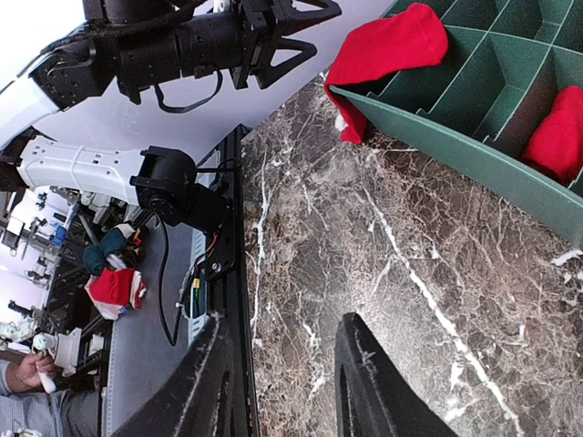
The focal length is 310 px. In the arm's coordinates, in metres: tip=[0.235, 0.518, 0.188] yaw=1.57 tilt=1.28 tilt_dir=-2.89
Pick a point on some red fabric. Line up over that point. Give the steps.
Red fabric: at (405, 41)
Where the gripper would land: (444, 362)
Offset right in the picture: about 0.065 m (as if seen from straight overhead; perspective puts the point's pixel left of the landing spot)
Offset up in the picture: about 0.256 m
Picture right, in the arm's axes = (cos(yaw), sin(yaw)) = (cos(1.57), sin(1.57)) = (0.001, 1.000)
Picture up, in the arm's axes = (-sin(yaw), cos(yaw)) = (-1.000, 0.001)
Move = offset right * picture right + offset up * picture up = 0.065 * (0.001, 1.000) + 0.256 * (-1.000, 0.001) = (-0.256, 0.065) m
New position = tip + move = (0.235, 0.518) + (-0.256, 0.065) = (-0.021, 0.583) m
Length of the move = sqrt((-0.256)^2 + 0.065^2) = 0.264 m
Lined up already (within 0.02 m)? 0.264 >= 0.02, so no
